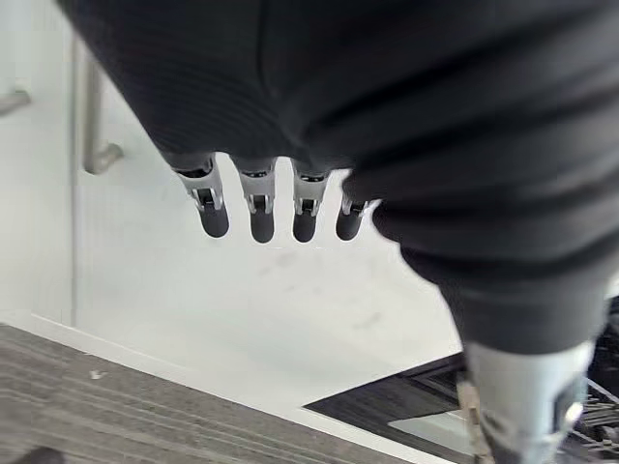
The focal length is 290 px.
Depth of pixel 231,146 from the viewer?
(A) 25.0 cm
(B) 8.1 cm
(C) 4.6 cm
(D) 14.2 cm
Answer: (B) 8.1 cm
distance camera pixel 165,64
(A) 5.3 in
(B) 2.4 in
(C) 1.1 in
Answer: (B) 2.4 in
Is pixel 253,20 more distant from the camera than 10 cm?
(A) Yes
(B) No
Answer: (B) No
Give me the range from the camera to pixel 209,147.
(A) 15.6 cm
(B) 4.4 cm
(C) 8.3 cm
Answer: (C) 8.3 cm
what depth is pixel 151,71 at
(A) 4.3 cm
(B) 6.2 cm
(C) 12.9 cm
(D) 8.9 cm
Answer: (B) 6.2 cm
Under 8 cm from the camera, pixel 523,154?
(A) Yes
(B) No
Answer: (A) Yes
